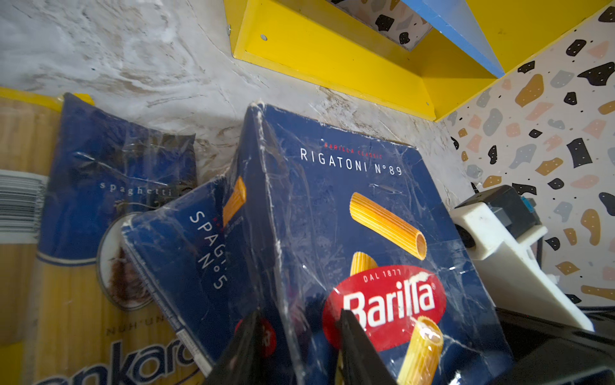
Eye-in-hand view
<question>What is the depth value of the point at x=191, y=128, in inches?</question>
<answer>Approximately 8.3 in</answer>
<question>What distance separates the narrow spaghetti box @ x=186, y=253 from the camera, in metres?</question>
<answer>Approximately 0.122 m</answer>
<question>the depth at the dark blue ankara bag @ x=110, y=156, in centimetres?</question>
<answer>Approximately 14.1 cm</answer>
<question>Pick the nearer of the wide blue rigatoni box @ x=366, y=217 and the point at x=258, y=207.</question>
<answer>The point at x=258, y=207</answer>
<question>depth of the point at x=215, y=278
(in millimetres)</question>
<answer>Approximately 125 mm</answer>
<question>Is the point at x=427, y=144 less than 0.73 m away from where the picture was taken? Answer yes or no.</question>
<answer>Yes</answer>
